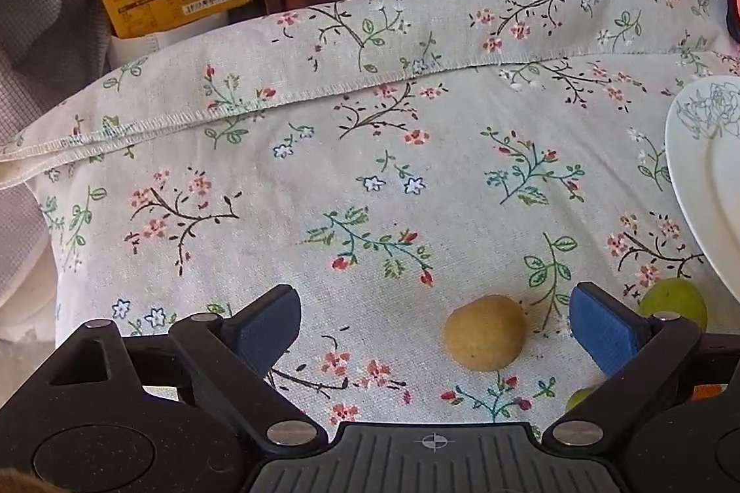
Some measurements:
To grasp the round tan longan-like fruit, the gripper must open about 3.0 cm.
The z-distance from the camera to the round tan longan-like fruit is 15.9 cm.
